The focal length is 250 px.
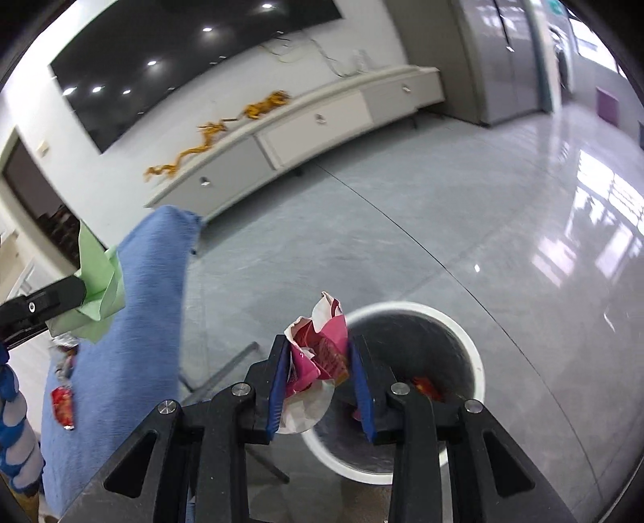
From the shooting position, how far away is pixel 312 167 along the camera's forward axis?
1.361m

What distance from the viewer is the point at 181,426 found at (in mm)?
61

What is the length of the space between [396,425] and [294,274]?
31.81 inches

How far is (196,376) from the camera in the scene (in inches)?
29.32

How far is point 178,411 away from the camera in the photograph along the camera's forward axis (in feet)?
0.207

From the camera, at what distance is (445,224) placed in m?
0.743

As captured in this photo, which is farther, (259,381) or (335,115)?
(335,115)

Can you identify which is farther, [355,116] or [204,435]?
[355,116]

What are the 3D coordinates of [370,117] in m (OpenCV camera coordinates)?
(0.285, -0.887, 1.119)

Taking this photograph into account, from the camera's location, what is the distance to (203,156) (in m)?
1.016

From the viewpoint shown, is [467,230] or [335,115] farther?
[335,115]

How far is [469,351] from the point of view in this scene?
263 millimetres

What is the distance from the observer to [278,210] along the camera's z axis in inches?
46.63

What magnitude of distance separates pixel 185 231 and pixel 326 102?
1022mm

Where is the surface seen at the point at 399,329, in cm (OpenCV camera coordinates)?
(12.7, 7.8, 36.9)

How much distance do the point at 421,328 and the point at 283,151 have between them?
109.5cm

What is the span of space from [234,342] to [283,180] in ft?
3.301

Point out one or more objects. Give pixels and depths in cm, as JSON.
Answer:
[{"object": "bin", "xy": [471, 345], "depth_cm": 26.5}, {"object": "blue table", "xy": [120, 342], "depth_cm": 20.1}]
